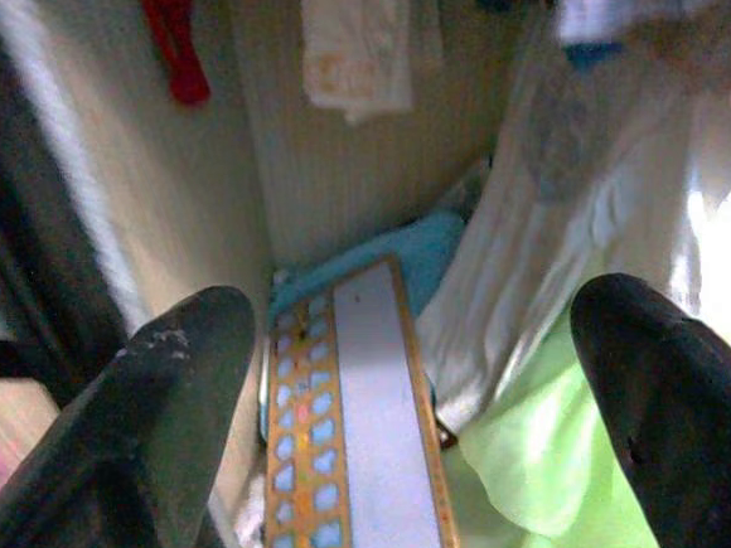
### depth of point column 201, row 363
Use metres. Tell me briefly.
In this image, the depth of point column 201, row 363 is roughly 0.072 metres.

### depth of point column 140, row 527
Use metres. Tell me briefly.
In this image, the depth of point column 140, row 527 is roughly 0.061 metres.

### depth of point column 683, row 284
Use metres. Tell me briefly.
In this image, the depth of point column 683, row 284 is roughly 0.288 metres.

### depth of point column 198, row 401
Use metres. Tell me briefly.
In this image, the depth of point column 198, row 401 is roughly 0.071 metres.

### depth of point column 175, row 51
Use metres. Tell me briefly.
In this image, the depth of point column 175, row 51 is roughly 0.406 metres.

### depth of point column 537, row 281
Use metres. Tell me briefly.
In this image, the depth of point column 537, row 281 is roughly 0.425 metres.

